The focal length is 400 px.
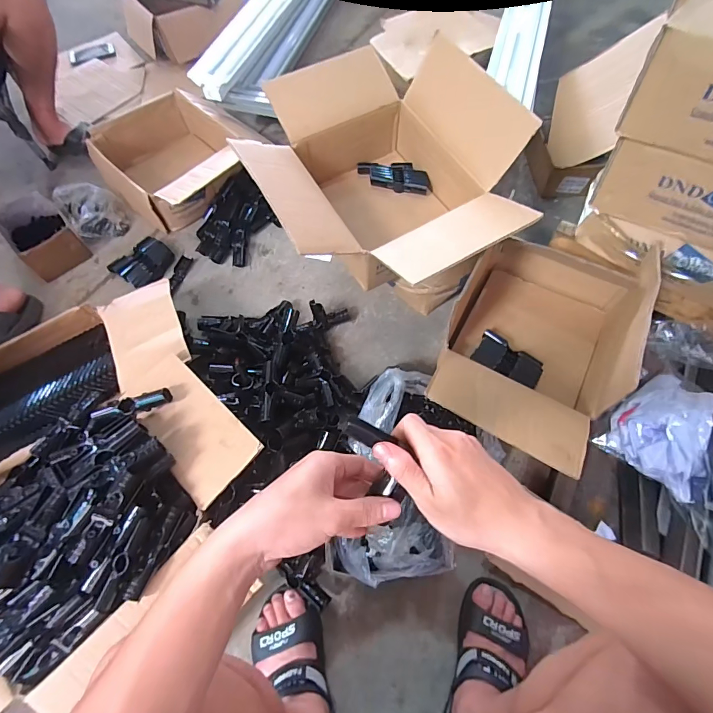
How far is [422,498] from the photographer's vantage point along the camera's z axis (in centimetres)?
32.3

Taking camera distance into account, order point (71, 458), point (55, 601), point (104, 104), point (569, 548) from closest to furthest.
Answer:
point (569, 548) → point (55, 601) → point (71, 458) → point (104, 104)

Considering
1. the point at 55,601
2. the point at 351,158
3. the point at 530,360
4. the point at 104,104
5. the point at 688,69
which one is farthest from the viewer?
the point at 104,104

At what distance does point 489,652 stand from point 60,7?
2.47 m

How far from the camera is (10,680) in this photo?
0.54 m

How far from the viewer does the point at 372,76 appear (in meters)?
0.81

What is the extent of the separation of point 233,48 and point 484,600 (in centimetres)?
138.9

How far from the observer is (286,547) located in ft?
0.98

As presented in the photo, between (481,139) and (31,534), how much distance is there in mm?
962

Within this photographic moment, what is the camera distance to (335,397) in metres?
0.77

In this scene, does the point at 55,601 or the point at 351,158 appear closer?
the point at 55,601

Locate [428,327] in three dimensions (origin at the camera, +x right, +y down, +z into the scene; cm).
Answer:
(16.4, -6.6, 91.2)

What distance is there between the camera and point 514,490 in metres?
0.32

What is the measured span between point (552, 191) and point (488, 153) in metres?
0.38

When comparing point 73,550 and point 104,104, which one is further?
point 104,104

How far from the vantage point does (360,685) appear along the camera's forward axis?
2.108 ft

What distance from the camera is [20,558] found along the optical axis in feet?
1.76

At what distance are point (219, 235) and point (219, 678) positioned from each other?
0.92 m

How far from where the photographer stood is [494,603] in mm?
664

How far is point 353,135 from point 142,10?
1091 millimetres

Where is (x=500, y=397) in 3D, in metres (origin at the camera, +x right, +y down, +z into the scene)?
(0.245, 0.069, 0.678)

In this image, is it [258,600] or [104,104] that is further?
[104,104]

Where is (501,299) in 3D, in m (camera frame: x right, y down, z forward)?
(0.327, -0.129, 0.893)
